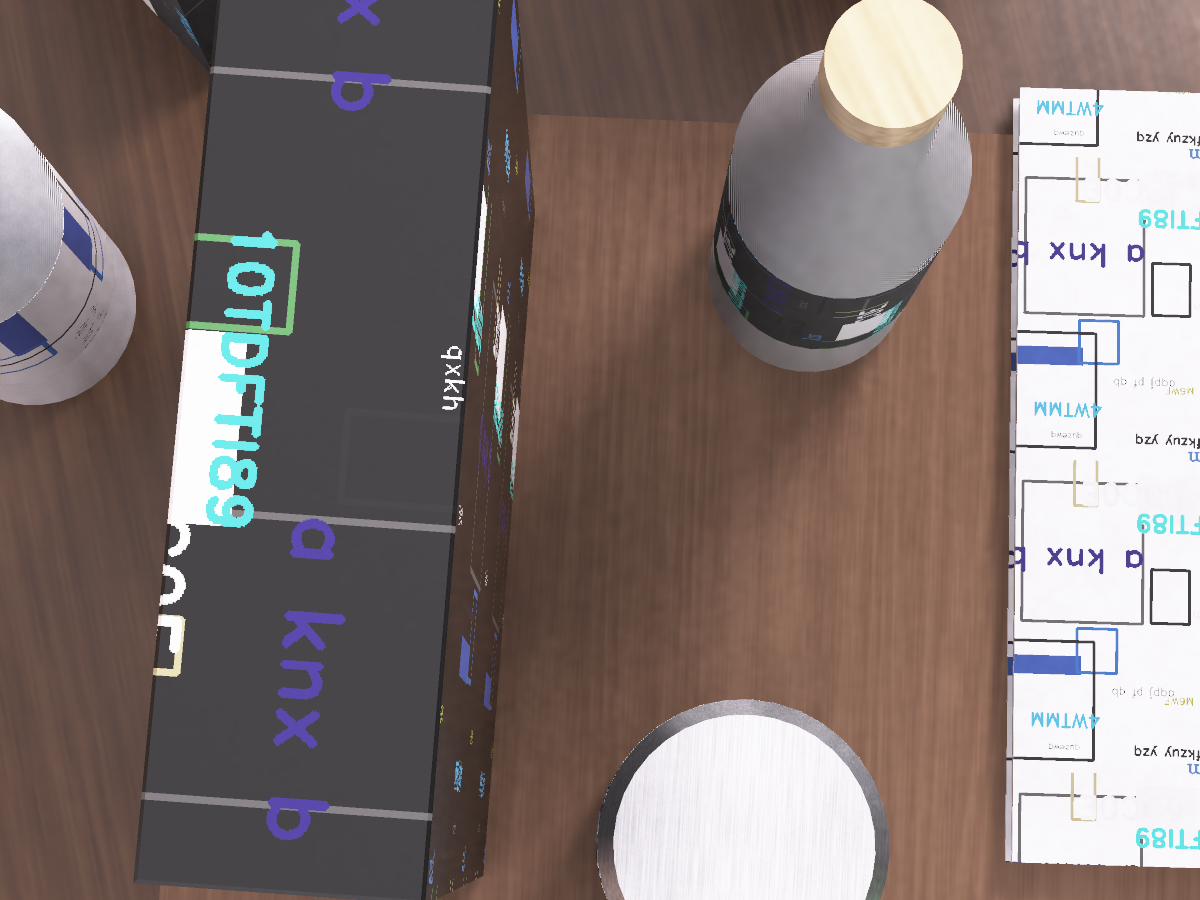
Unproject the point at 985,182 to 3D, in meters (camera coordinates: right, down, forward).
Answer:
(0.116, -0.080, 0.827)

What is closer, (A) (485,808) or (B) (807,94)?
(B) (807,94)

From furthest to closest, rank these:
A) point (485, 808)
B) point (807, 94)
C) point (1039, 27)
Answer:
point (1039, 27)
point (485, 808)
point (807, 94)

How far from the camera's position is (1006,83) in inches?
32.79

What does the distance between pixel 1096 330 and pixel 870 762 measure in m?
0.143

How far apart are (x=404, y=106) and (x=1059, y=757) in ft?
1.143

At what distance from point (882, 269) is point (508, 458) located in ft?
0.432

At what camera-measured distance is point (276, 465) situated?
519mm

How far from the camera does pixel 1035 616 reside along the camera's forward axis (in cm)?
79.6

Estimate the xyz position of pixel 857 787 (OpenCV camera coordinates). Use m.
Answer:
(0.065, 0.085, 0.693)

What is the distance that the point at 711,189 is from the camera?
82.7cm

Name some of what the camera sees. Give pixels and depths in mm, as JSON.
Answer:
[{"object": "bottle", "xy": [842, 188], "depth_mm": 647}]

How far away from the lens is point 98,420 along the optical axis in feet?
2.682

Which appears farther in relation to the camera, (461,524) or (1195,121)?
(1195,121)

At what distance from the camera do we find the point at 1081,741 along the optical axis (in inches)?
31.15

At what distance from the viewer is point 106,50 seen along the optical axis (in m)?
0.833

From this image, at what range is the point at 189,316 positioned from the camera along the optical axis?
1.716 ft

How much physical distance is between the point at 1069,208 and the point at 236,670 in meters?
0.380
